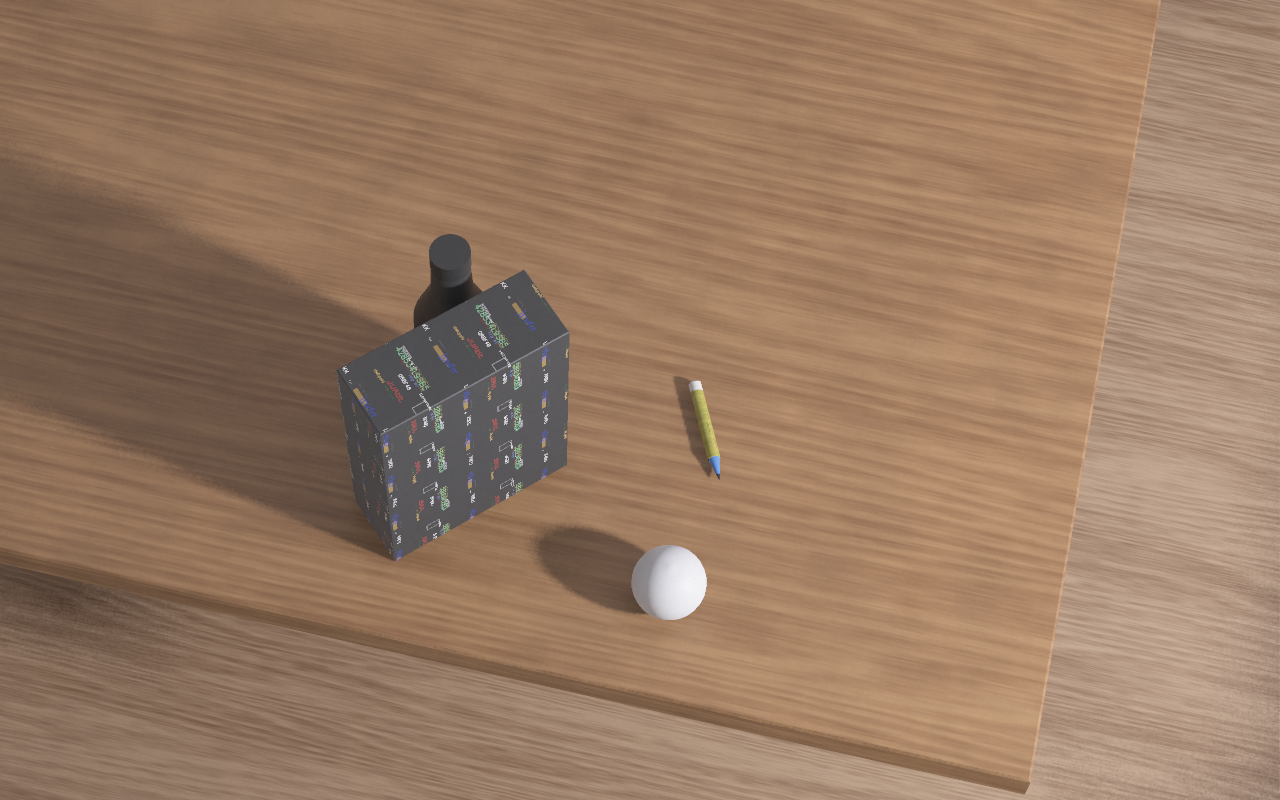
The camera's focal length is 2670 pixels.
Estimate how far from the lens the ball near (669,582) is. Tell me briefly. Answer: Estimated at 1.99 m.
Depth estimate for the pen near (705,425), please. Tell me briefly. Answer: About 2.10 m.
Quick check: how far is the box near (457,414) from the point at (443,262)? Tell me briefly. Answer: Roughly 0.11 m in a straight line.
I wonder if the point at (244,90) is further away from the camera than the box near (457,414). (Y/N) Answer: Y
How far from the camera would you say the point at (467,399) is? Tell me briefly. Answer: Around 1.89 m.
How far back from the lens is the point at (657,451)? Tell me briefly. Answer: Looks like 2.10 m.
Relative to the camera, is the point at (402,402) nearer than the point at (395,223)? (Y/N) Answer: Y
